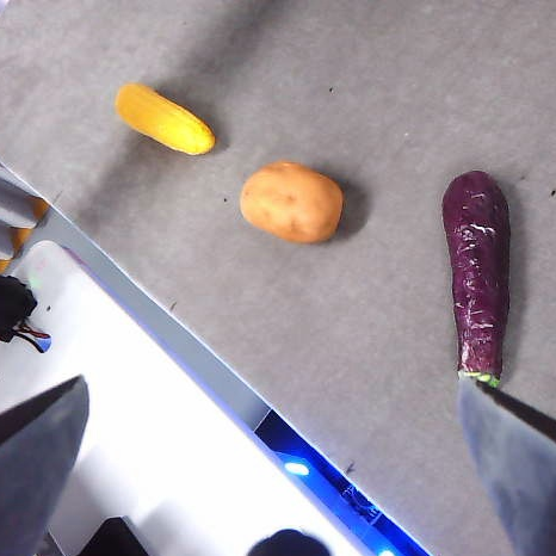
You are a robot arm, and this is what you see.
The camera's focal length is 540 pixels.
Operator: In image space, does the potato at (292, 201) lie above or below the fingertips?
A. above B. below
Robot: A
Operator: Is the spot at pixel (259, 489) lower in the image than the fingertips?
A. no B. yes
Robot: B
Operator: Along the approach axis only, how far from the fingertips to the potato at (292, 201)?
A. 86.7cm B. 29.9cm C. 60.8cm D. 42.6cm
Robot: B
